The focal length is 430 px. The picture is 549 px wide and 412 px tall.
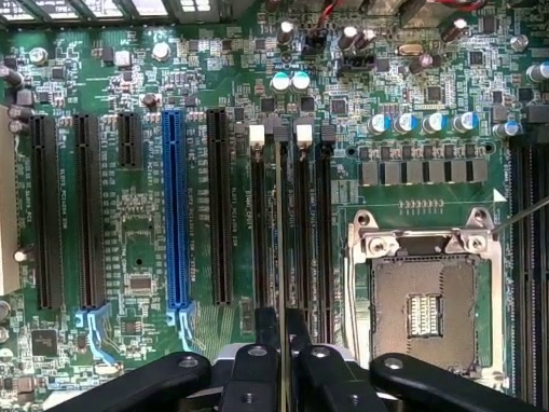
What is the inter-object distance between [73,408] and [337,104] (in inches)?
6.52

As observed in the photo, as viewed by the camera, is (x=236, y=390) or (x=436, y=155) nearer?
(x=236, y=390)

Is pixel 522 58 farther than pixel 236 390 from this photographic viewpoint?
Yes

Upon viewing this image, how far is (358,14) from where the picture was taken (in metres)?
0.202

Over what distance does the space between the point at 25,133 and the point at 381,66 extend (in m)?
0.170

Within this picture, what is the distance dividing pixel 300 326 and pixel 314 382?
0.141 ft

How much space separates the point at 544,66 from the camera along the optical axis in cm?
20.2

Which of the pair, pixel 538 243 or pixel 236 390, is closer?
pixel 236 390

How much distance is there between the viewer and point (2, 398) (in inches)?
7.70

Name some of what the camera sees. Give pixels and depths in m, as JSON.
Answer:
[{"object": "empty processor socket", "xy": [425, 298], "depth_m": 0.207}, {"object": "ram", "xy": [279, 229], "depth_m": 0.194}]

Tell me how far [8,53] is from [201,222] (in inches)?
4.84

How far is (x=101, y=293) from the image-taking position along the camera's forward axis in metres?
0.195

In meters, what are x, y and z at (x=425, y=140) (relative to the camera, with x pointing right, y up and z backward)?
(0.072, 0.031, -0.207)

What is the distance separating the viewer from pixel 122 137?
0.188 meters

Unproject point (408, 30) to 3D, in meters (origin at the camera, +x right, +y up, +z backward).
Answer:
(0.064, 0.084, -0.205)

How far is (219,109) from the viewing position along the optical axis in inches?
7.63

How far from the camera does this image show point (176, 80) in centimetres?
19.8

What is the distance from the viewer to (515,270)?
0.693 ft
